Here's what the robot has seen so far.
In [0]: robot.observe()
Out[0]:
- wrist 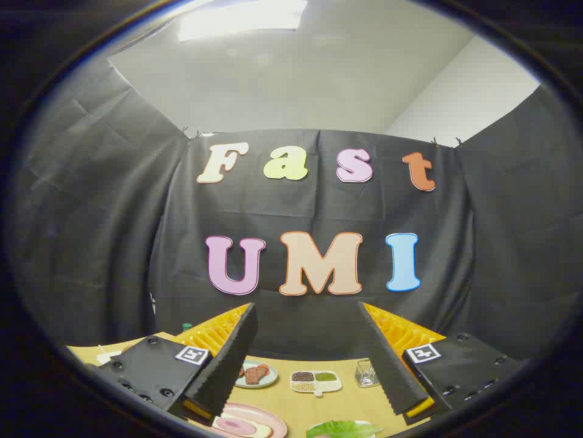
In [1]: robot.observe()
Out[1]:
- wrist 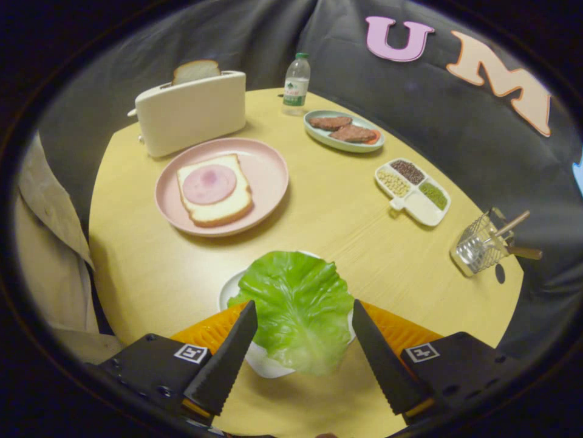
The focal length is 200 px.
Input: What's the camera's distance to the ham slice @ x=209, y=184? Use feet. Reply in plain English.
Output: It's about 0.9 ft away.
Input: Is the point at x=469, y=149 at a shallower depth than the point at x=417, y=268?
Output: No.
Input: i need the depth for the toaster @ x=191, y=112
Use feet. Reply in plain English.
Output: Maybe 0.9 ft.
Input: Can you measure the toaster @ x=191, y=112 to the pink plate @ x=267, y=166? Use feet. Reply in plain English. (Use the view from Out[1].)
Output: 0.7 ft or so.
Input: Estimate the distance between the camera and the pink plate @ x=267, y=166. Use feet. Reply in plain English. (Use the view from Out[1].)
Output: It's 1.1 ft away.
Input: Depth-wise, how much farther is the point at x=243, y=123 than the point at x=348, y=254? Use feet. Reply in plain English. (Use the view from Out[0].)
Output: Around 5.2 ft, I think.
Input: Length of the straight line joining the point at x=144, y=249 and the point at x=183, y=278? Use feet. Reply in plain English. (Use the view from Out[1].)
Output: About 0.3 ft, straight-line.
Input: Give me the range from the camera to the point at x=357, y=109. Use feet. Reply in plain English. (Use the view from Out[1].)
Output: Depth: 2.1 ft.
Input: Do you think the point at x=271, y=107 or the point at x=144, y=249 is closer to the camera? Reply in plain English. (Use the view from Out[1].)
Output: It looks like the point at x=144, y=249 is nearer.
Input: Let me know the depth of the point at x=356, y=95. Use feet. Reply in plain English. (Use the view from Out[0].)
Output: The camera is 6.2 ft from the point at x=356, y=95.
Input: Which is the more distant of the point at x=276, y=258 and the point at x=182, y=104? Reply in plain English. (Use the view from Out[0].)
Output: The farther one is the point at x=182, y=104.
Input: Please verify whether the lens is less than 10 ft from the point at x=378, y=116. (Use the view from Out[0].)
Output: Yes.
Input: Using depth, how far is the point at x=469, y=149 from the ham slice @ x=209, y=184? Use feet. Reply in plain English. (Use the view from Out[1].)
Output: ~2.2 ft
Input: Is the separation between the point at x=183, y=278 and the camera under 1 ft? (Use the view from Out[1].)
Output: Yes.
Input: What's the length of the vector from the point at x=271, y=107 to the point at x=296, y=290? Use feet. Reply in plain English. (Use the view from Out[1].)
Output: Approximately 1.9 ft.
